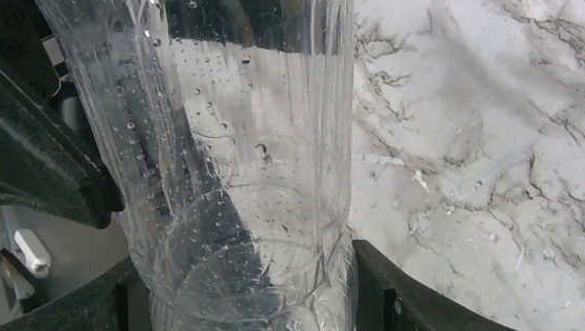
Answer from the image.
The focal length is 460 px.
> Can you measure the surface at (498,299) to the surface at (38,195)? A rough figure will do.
They're about 296 millimetres apart.
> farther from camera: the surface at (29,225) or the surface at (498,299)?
the surface at (29,225)
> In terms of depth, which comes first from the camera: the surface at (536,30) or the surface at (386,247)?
The surface at (536,30), it seems.
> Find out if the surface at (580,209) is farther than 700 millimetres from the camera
nope
